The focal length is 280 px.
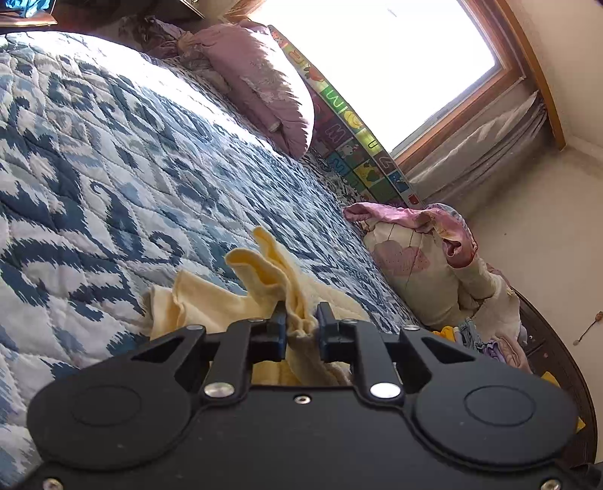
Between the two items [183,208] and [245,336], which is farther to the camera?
[183,208]

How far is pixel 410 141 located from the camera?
1.816 meters

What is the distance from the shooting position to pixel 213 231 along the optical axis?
31.7 centimetres

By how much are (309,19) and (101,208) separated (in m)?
1.753

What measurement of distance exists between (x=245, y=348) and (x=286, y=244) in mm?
401

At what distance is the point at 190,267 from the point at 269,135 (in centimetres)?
94.0

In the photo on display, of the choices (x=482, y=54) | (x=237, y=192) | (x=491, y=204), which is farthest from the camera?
(x=491, y=204)

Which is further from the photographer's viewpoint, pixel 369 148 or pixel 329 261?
pixel 369 148

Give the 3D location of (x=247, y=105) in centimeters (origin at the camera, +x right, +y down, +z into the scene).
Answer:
(-21.7, -53.9, 99.3)

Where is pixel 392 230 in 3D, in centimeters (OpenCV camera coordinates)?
(38.3, -5.5, 116.3)

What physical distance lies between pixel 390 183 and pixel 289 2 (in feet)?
4.490

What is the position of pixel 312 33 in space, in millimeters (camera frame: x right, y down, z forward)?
(62, -1279, 1365)

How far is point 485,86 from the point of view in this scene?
154.6 cm

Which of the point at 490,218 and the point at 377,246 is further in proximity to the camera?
the point at 490,218

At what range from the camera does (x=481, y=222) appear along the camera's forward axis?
6.404ft

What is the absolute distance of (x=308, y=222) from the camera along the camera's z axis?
0.688 metres

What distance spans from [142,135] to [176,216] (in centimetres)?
14.6

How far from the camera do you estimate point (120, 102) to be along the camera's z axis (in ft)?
0.975

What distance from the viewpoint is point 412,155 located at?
176.4cm

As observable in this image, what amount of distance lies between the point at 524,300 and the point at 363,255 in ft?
3.884

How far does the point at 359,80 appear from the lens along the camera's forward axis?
62.08 inches

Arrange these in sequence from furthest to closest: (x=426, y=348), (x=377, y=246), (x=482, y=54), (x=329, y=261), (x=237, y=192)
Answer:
1. (x=482, y=54)
2. (x=377, y=246)
3. (x=329, y=261)
4. (x=237, y=192)
5. (x=426, y=348)

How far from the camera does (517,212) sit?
171.2 centimetres
